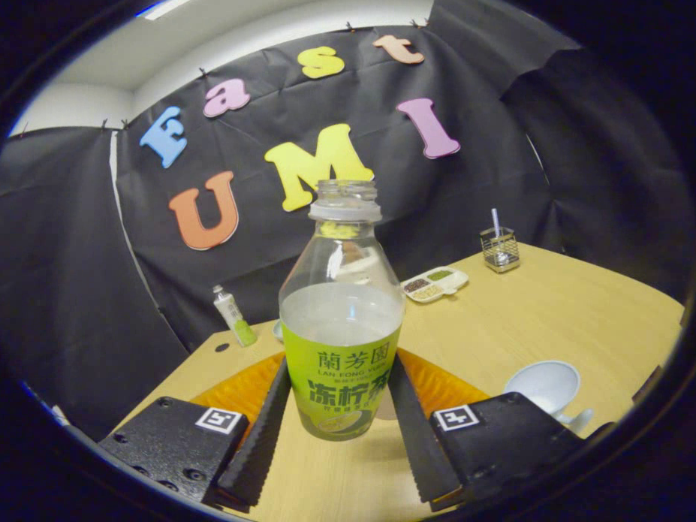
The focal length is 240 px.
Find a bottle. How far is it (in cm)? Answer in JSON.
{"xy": [342, 297], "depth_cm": 9.7}
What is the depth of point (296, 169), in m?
0.777
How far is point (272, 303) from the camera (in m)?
0.838
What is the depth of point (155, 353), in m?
0.634
